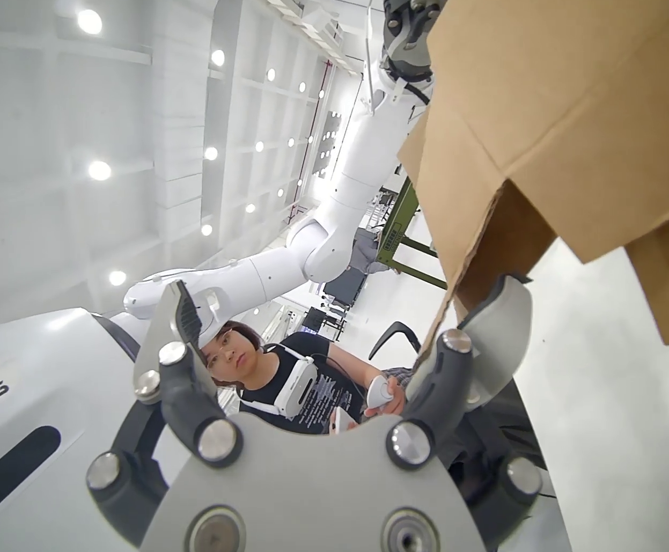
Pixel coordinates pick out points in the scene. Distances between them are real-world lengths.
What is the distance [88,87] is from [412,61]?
424.8 centimetres

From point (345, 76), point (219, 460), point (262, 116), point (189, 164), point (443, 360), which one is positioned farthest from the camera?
point (345, 76)

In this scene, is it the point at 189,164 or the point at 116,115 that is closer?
the point at 116,115

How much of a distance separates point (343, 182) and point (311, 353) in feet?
1.897

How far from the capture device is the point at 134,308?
1.151 feet

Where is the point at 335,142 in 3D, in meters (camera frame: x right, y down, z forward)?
(0.001, -3.296, 6.079)

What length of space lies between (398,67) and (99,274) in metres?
4.754

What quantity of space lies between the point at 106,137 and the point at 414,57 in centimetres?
431.5

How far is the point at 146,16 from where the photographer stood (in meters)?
2.676

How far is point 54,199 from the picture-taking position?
2.691m

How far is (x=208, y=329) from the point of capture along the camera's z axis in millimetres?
409

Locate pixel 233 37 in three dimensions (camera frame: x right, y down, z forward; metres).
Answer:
(-1.535, -3.628, 3.439)

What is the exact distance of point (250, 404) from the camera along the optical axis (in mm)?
719

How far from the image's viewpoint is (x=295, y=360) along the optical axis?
30.57 inches

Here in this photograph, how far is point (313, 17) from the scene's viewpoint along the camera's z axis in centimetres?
372.4

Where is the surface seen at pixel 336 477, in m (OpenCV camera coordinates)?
(0.000, 0.043, 0.054)

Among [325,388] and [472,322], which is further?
[325,388]

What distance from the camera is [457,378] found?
72 millimetres

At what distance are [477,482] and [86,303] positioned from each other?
500.1 cm

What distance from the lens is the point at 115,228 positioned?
342.9 cm

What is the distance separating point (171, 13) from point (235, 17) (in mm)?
1011

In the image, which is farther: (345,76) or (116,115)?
(345,76)

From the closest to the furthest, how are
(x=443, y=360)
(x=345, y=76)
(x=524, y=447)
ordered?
(x=443, y=360)
(x=524, y=447)
(x=345, y=76)
